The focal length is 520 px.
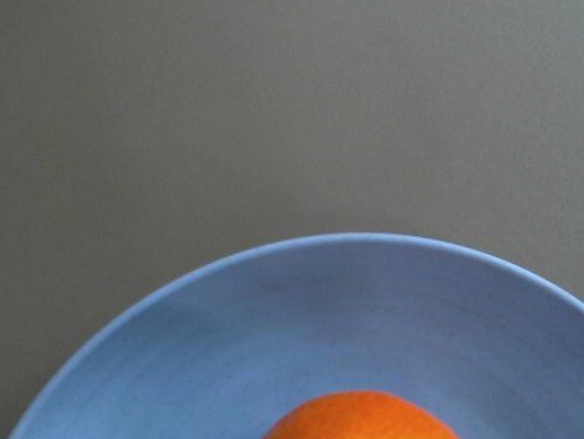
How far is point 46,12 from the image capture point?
191 mm

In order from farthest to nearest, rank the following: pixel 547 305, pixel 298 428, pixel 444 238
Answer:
pixel 444 238 → pixel 547 305 → pixel 298 428

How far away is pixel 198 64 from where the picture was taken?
189mm

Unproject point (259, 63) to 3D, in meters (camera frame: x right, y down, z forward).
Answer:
(-0.012, -0.057, 0.189)

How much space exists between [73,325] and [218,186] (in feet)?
0.23

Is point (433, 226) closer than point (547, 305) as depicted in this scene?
No

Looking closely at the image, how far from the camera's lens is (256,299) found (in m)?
0.16

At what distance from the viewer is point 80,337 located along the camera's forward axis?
18.3cm

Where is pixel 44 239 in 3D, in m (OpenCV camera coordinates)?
(-0.087, 0.007, 0.186)

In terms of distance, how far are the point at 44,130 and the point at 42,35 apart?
0.04 meters

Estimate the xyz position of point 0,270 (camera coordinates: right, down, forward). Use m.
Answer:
(-0.101, 0.018, 0.185)

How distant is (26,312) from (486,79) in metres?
0.18

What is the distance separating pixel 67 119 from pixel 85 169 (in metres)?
0.02

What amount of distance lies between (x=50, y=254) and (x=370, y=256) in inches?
4.39

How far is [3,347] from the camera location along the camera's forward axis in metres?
0.18

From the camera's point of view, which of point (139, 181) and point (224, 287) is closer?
point (224, 287)

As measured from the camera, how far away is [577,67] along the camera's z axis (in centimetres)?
18.8

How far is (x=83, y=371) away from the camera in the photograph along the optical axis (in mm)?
155

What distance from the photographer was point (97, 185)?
7.36 inches

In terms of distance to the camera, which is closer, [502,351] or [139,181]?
[502,351]

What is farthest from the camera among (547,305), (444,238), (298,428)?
(444,238)

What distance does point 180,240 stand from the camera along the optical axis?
0.607ft

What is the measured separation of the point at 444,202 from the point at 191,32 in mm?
111
